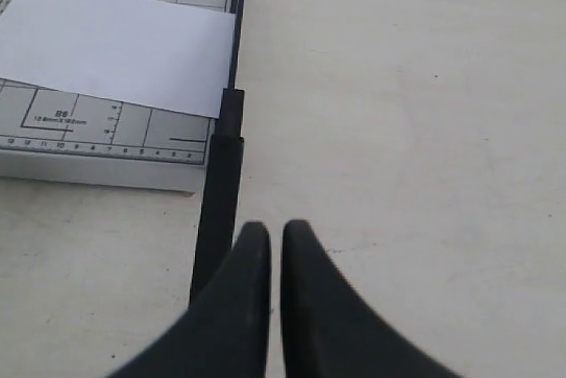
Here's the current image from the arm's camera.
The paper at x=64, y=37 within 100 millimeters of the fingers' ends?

nope

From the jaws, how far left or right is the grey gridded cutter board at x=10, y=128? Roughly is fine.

left by 168 millimeters

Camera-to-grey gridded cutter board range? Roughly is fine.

331 millimeters

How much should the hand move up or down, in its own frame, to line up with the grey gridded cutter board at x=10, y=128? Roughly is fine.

down by 49 millimeters

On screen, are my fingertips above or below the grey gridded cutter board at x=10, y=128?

below

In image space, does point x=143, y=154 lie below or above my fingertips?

above

